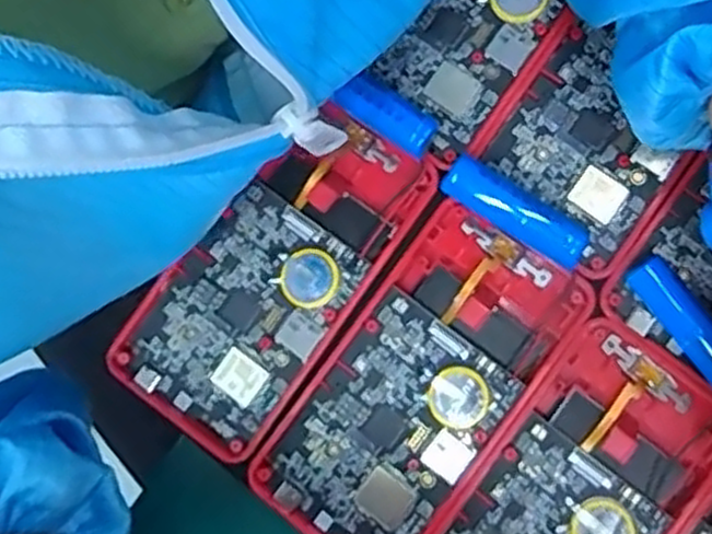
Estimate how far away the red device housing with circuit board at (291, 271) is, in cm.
28.2
